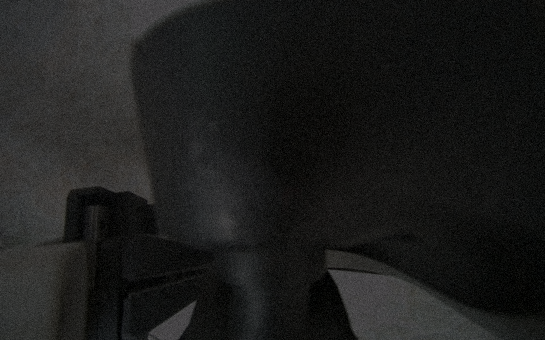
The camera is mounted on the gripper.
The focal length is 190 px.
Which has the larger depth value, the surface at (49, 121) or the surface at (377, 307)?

surface at (49, 121)

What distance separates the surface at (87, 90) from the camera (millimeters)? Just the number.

284

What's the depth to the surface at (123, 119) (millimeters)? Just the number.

279

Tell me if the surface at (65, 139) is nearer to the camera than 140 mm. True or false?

false

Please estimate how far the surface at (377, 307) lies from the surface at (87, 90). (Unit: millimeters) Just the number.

493

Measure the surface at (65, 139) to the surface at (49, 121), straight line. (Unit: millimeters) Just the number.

38

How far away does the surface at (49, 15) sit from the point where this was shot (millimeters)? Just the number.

286

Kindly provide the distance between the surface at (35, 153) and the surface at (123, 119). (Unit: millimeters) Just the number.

163

